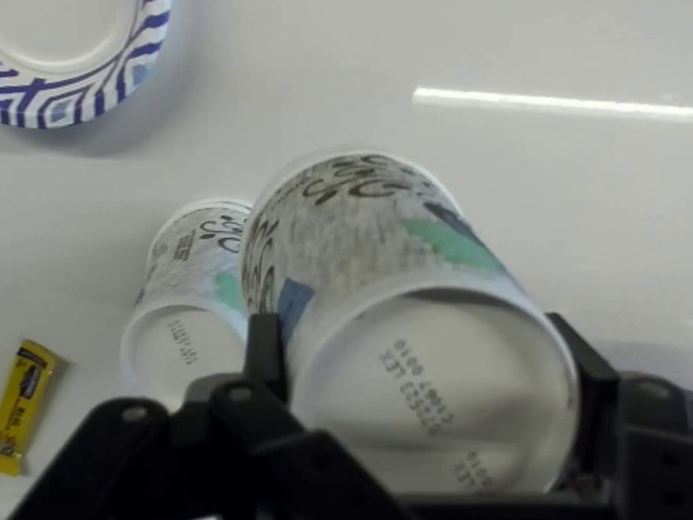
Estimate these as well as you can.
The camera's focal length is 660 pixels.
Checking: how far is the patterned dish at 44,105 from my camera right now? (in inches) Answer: About 13.4in
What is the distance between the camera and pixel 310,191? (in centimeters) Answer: About 20.4cm
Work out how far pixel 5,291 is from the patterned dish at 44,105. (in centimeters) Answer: About 13.8cm
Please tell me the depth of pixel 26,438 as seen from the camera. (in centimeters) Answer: About 44.3cm
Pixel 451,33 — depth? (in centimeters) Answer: About 36.5cm
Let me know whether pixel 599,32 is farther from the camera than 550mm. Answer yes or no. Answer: No
